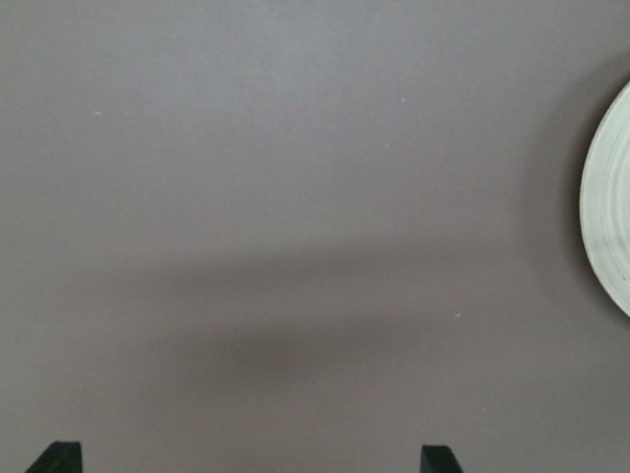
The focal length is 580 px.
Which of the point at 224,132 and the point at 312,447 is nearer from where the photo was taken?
the point at 224,132

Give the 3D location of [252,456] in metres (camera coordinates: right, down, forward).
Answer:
(-0.065, 0.225, 0.582)

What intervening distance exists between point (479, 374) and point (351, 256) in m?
0.178

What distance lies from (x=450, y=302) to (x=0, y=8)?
1.628 feet

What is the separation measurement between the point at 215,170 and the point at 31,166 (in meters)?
0.172

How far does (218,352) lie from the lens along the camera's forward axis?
56.0 centimetres

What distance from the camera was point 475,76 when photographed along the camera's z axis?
52.6 centimetres

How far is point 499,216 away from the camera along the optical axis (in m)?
0.549

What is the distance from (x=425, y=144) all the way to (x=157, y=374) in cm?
34.2

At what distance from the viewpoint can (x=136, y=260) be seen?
21.31 inches

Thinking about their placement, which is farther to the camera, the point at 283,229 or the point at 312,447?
the point at 312,447

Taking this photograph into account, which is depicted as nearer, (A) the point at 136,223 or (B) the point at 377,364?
(A) the point at 136,223

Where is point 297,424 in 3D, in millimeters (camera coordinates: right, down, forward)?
(-18, 191, 577)

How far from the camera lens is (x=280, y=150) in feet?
1.732

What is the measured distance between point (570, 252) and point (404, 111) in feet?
0.689

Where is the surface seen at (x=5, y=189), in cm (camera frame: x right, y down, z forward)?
(-29.2, -4.4, 52.6)

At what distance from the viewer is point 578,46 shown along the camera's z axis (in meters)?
0.526

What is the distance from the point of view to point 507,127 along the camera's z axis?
0.535 metres

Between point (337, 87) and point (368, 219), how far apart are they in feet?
0.408

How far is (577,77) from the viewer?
0.530 m

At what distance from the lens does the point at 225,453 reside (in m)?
0.580
